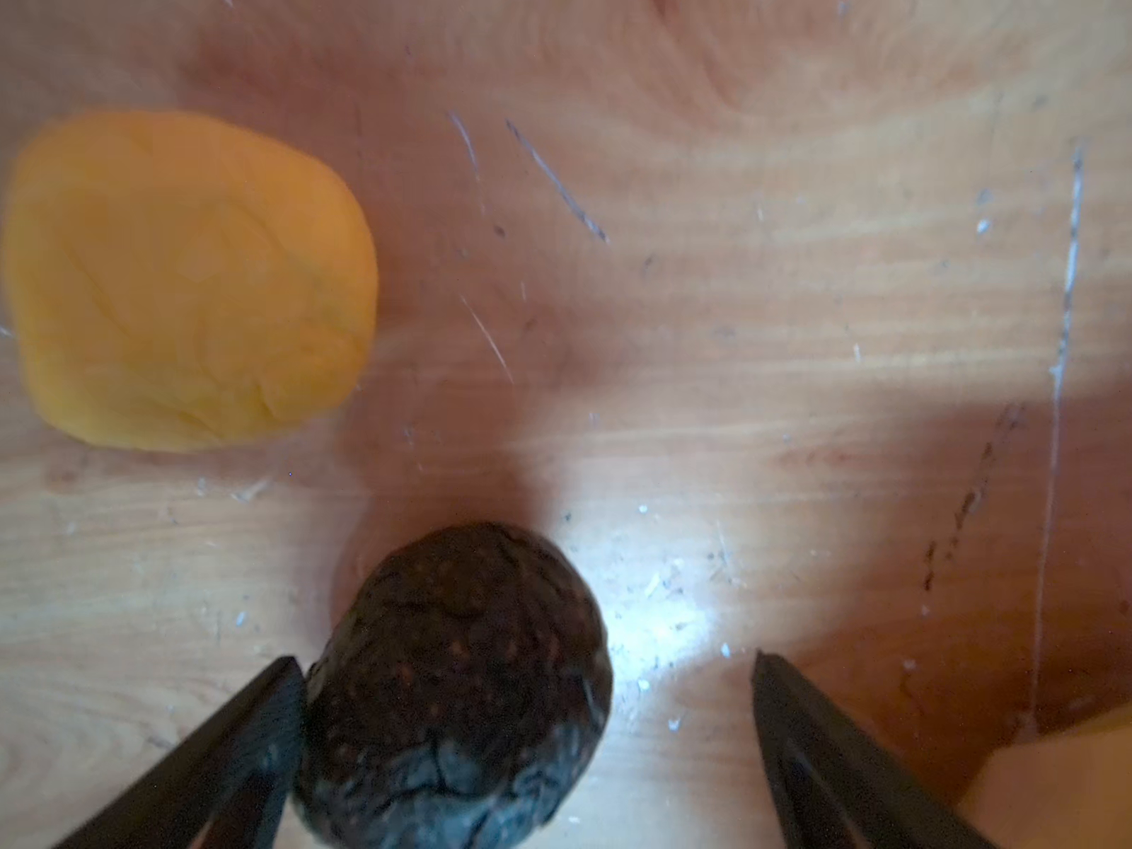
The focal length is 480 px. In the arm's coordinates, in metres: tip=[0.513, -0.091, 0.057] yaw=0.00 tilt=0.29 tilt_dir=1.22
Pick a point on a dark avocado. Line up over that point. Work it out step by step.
Dark avocado: at (460, 684)
Spot straight below the gripper: (522, 683)
Offset right in the image: about -0.012 m
Offset up in the image: about 0.003 m
Image right, in the arm's axes = (cos(yaw), sin(yaw)) = (cos(0.00), sin(0.00)) = (1.000, 0.000)
Image up, in the arm's axes = (-sin(yaw), cos(yaw)) = (0.000, 1.000)
Move = offset right * image right + offset up * image up = -0.012 * (1.000, 0.000) + 0.003 * (0.000, 1.000) = (-0.012, 0.003) m
Target = tip + move = (0.513, -0.091) + (-0.012, 0.003) = (0.501, -0.088) m
Distance to move = sqrt((-0.012)^2 + 0.003^2) = 0.012 m
Lined up before the move (within 0.02 m)? 0.012 < 0.02, so yes
